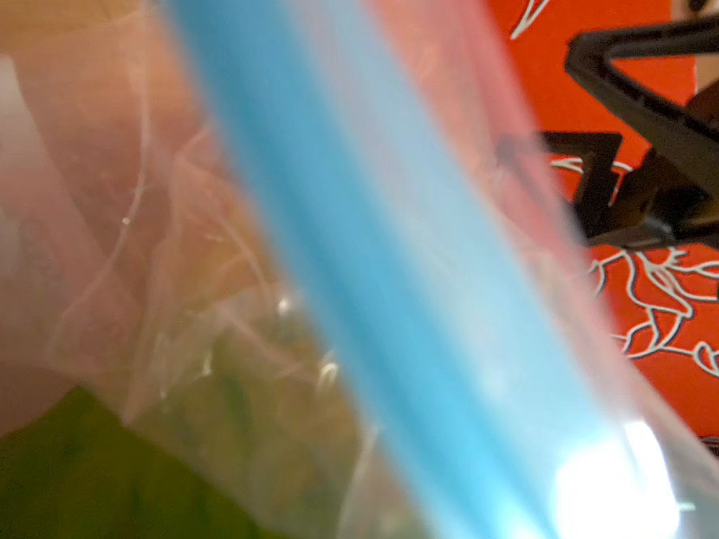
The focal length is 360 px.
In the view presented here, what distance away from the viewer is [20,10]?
109 mm

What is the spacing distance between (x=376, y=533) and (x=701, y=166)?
7.40 inches

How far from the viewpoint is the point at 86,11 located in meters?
0.12

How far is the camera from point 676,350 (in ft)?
1.77

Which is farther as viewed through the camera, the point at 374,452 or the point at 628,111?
the point at 628,111

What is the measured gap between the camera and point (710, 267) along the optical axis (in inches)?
18.87

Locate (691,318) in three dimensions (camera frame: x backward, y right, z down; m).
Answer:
(-0.513, 0.468, 0.066)

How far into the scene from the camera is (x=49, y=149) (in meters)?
0.11

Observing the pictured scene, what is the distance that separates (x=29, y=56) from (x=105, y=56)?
2.3cm

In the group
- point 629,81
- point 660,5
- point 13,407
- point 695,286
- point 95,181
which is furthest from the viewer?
point 695,286

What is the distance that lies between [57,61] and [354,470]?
0.16m

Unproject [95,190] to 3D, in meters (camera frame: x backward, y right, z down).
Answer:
(-0.115, -0.083, -0.023)

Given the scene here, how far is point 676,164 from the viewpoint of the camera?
16.2 cm

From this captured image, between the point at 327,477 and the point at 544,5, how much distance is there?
0.53 m

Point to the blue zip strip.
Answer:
[367,274]

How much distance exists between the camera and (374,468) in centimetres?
12.8

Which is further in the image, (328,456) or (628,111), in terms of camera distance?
(628,111)

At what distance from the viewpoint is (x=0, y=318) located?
0.09 meters
